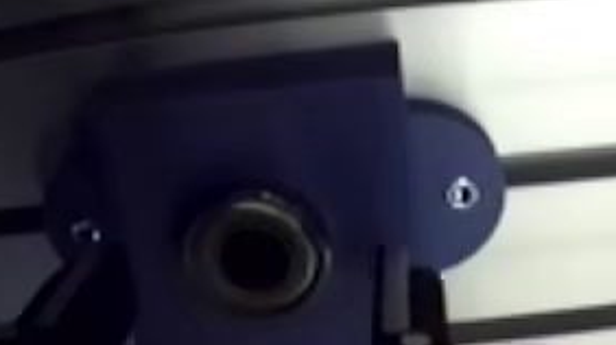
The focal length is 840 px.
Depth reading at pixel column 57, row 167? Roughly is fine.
~214 mm

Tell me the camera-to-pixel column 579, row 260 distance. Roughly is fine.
~219 mm

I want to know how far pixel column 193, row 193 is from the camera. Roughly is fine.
~189 mm

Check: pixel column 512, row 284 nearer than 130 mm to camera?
nope

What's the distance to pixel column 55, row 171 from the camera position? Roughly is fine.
~215 mm

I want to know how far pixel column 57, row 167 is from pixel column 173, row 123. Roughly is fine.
~49 mm

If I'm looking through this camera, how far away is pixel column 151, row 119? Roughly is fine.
~182 mm

